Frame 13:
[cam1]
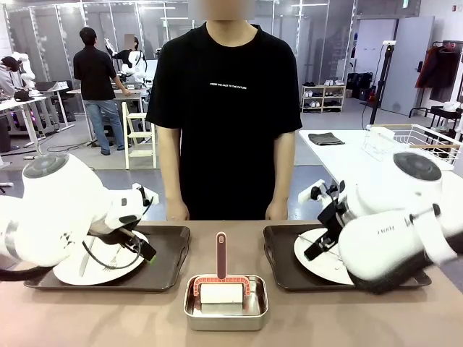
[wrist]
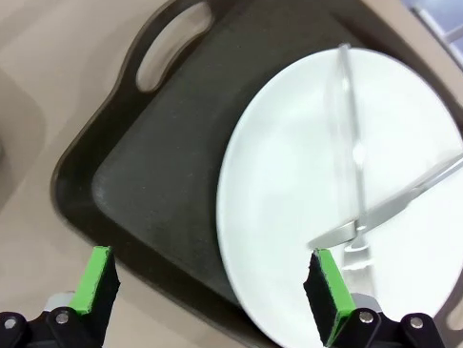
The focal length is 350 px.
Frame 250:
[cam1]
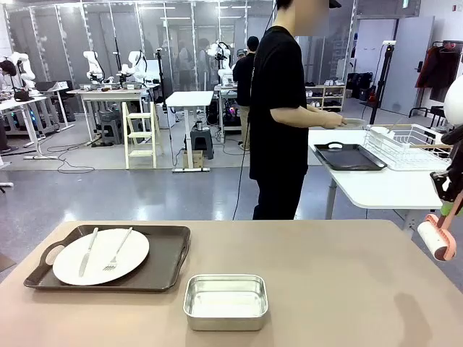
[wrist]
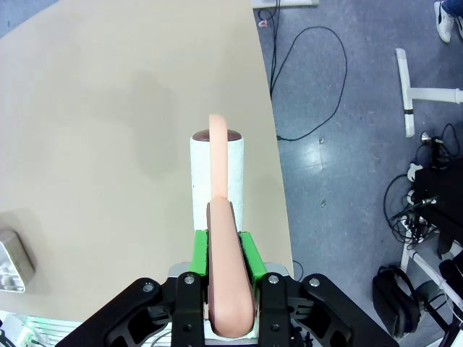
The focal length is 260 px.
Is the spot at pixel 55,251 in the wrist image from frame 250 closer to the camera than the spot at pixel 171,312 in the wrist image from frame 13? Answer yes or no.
no
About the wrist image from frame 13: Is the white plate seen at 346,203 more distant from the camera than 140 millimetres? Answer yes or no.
yes
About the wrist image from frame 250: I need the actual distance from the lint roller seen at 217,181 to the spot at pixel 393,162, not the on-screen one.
1448 millimetres
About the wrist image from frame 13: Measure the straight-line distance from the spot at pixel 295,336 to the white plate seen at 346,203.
111 millimetres
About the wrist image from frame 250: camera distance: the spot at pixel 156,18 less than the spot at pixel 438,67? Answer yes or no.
yes
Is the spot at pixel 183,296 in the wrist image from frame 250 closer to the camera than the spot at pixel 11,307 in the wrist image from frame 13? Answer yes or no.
yes
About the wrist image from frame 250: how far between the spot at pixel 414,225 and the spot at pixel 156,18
1712 millimetres
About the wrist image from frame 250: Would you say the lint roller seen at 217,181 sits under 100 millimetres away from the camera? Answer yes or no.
no
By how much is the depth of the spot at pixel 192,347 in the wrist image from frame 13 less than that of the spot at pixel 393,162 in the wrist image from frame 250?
1052 millimetres
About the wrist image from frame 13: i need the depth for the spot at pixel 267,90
243 millimetres
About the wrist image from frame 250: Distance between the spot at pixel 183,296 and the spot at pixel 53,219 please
411 millimetres
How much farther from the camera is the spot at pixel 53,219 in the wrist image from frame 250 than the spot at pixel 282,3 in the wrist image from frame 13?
106 millimetres
